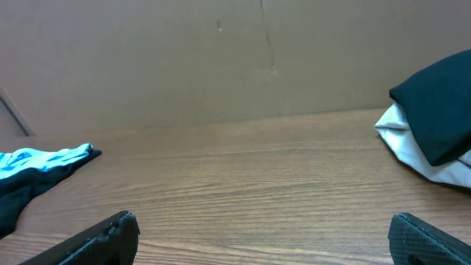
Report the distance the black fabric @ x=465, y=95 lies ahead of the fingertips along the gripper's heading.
roughly 21.3 centimeters

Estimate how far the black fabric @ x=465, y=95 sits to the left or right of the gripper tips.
right: 22.3 centimeters

